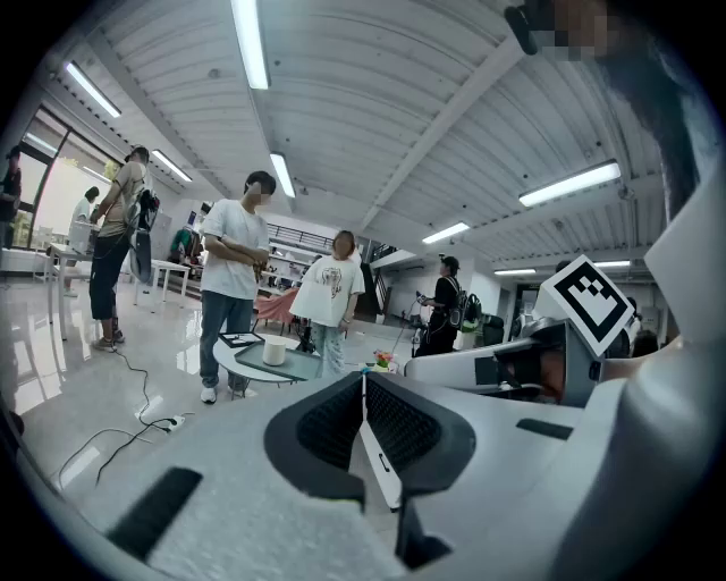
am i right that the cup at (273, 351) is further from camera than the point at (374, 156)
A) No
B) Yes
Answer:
A)
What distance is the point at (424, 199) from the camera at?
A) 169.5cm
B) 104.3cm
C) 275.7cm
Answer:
C)
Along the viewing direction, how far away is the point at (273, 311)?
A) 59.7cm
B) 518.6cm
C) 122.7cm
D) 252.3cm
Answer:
D)
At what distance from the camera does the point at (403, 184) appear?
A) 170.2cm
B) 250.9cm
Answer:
B)
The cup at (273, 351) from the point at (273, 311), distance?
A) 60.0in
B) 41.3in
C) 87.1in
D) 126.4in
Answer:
C)
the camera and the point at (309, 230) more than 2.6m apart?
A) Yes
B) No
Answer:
A)
